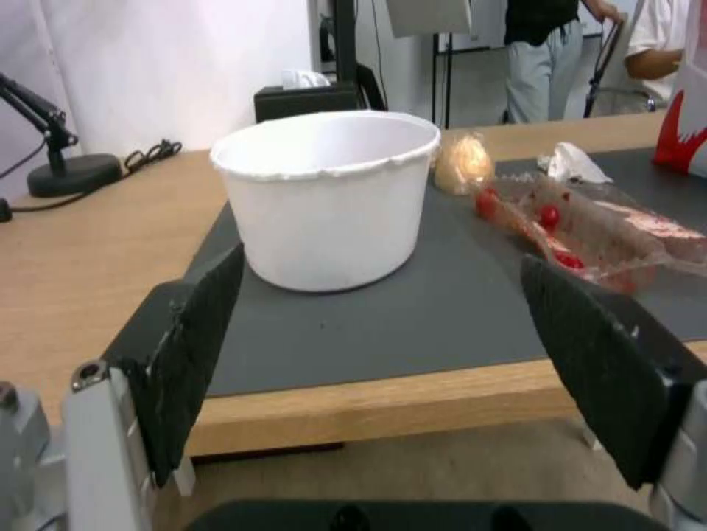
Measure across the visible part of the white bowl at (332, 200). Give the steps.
Real span ≈ 17.4 cm
Edges: (233, 212), (424, 190)
Apparent span = √((424 − 233)² + (212 − 190)²) = 192 px
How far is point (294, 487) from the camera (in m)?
1.07
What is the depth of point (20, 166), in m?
0.78
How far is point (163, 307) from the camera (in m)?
0.09
